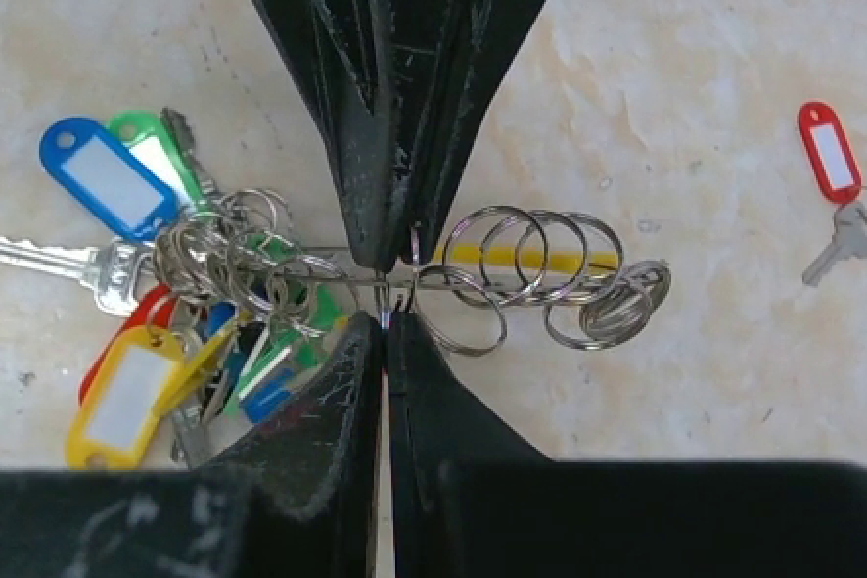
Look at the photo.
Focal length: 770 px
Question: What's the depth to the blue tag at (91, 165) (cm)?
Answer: 24

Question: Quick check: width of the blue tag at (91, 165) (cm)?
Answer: 2

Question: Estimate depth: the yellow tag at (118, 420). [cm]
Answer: 23

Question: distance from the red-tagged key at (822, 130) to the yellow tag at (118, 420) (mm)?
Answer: 316

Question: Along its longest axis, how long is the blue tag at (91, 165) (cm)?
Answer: 5

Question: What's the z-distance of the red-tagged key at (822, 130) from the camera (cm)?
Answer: 35

